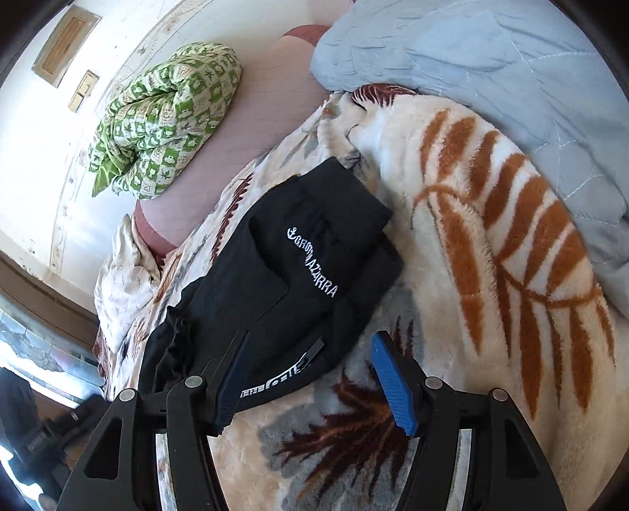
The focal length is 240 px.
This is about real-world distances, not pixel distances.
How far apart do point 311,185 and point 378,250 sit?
2.88 inches

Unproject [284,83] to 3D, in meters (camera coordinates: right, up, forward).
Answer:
(-0.056, 0.399, 0.401)

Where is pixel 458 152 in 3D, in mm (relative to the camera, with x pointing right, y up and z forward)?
(67, 53, 85)

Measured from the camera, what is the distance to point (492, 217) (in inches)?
3.05

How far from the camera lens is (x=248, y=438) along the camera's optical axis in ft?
0.494

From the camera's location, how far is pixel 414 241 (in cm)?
13.8

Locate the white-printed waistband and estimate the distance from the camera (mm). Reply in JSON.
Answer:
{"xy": [282, 377], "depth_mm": 152}

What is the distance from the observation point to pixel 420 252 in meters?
0.132

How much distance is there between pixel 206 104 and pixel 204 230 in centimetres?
26.9

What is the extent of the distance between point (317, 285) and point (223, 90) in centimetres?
46.6

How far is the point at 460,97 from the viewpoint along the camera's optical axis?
0.360 ft

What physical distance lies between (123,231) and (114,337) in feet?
1.135

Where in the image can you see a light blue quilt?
(491, 70)

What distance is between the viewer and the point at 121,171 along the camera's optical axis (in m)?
0.463

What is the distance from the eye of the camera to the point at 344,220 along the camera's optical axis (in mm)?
144

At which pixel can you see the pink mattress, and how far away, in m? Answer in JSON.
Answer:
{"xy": [251, 110], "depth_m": 0.428}

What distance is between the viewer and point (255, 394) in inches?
6.09

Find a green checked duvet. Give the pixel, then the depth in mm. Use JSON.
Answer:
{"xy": [164, 118], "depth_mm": 321}

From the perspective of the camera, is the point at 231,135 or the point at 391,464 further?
the point at 231,135

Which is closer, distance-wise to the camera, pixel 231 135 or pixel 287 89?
pixel 287 89

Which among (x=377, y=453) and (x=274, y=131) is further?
(x=274, y=131)
